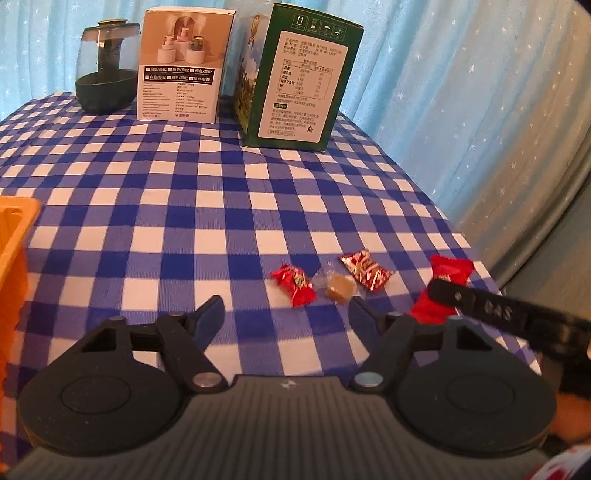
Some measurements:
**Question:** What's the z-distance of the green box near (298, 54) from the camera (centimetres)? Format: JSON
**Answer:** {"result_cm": 28.9}

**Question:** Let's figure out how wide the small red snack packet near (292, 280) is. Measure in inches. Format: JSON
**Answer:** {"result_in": 0.9}

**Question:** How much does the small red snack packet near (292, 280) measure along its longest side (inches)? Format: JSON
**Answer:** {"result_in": 1.4}

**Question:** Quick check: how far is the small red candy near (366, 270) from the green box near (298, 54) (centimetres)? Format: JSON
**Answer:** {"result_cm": 26.7}

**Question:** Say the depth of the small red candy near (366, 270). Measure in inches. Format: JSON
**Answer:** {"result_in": 9.5}

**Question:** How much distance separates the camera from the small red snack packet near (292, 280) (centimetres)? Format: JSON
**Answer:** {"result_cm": 21.4}

